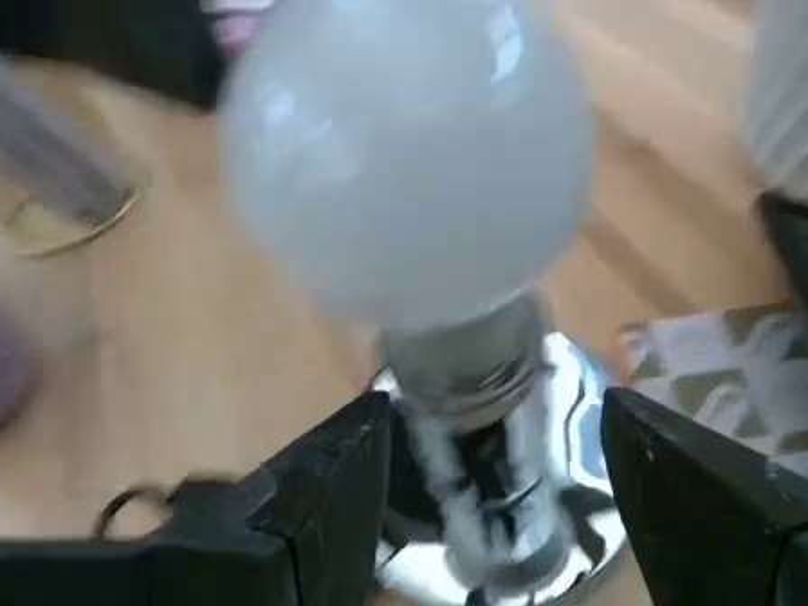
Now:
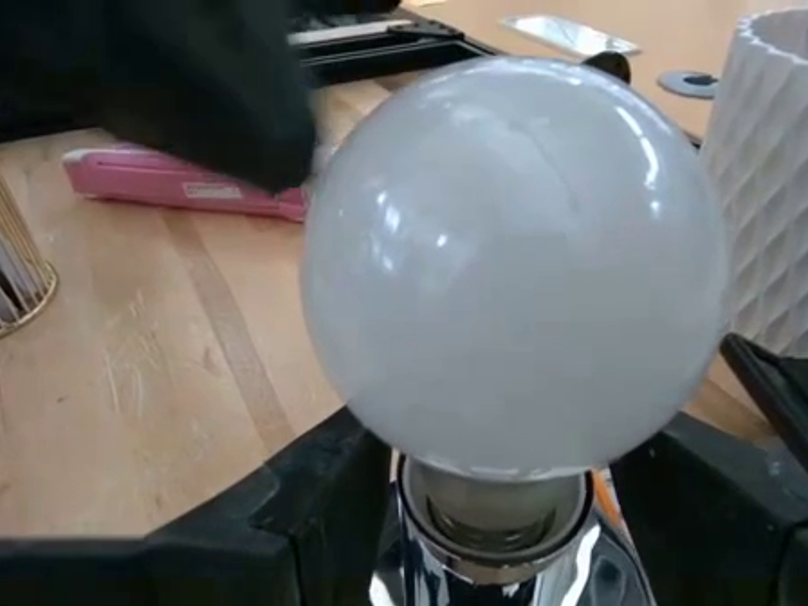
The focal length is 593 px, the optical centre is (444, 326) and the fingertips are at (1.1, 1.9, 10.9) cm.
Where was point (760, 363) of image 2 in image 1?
[798, 223]
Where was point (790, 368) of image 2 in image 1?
out of view
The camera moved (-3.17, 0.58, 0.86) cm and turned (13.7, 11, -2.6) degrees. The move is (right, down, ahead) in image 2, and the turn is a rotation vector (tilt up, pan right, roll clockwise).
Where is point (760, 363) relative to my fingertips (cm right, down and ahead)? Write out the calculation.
In image 1: (798, 223)
Lens distortion: small
Without the rotation = (798, 223) rotated by (-13.7, -11, 2.6) degrees = (656, 381)
Parallax in x = 656 - 760 = -104 px
Pixels from centre = 656 - 444 = 212 px
Depth = (focal length * move right - pixels from centre * move ahead) / parallax = (593 * (-3.17) - 212 * 0.86) / (-104) = (-1879.81 - 182.32) / (-104) = -2062.13 / (-104) = 19.8 cm
Right of the camera = (x - centre x) * depth / focal length = (760 - 444) * 19.8 / 593 = 10.6 cm
Down from the camera = (y - centre y) * depth / focal length = (363 - 326) * 19.8 / 593 = 1.2 cm
Offset = (right, down, depth) - fingertips = (10.6, 1.2, 19.8) - (1.1, 1.9, 10.9) = (9.5, -0.7, 8.9) cm
If I closed now, would that point be between the fingertips? no
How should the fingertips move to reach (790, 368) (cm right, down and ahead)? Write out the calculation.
In image 1: out of view, so can't triangulate
Depth ~ 20.8 cm
Right of the camera ~ 12.3 cm
Down from the camera ~ 1.5 cm
Offset = (right, down, depth) - fingertips = (12.3, 1.5, 20.8) - (1.1, 1.9, 10.9) = (11.2, -0.4, 9.9) cm
If I closed now, would that point be between the fingertips? no
